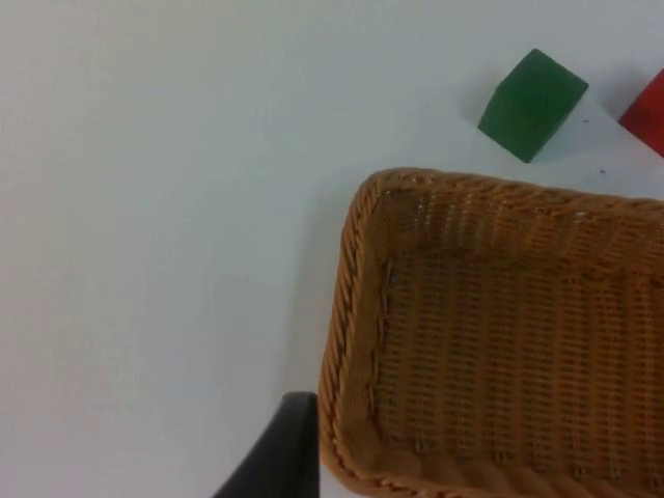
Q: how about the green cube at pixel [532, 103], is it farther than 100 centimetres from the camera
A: no
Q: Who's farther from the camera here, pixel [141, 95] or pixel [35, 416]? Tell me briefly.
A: Between pixel [141, 95] and pixel [35, 416], the more distant from the lens is pixel [141, 95].
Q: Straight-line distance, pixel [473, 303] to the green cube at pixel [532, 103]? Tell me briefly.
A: Pixel [473, 303] and the green cube at pixel [532, 103] are 14.6 centimetres apart.
